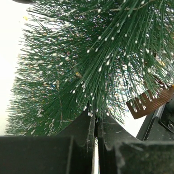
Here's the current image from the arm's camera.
### Which is at a greater distance from the camera, the surface at (80,133) or the surface at (162,110)? Answer in a sentence.
Measured from the camera, the farther of the surface at (80,133) and the surface at (162,110) is the surface at (162,110).

### The surface at (19,34) — depth? Answer in a sentence.
In camera coordinates, the surface at (19,34) has a depth of 48.4 cm.

### Work out whether the surface at (172,151) or the surface at (167,139) is the more distant one. Answer in a sentence.
Of the two, the surface at (172,151) and the surface at (167,139), the farther is the surface at (167,139).

### I want to know how far the surface at (0,68) is from the camera. Answer in a sentence.
The distance from the camera to the surface at (0,68) comes out to 38.7 cm.

